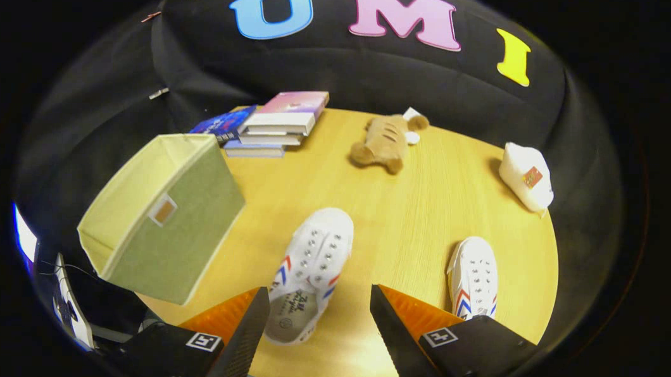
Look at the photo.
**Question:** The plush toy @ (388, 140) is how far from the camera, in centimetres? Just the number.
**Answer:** 43.1

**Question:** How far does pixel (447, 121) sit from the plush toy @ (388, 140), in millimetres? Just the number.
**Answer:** 384

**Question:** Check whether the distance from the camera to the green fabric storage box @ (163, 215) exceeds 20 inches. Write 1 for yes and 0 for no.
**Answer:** 0

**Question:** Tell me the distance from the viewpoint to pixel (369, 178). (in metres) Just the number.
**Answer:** 0.431

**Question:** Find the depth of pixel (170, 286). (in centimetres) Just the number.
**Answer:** 20.6

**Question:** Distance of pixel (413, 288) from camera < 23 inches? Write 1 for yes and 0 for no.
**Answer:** 1

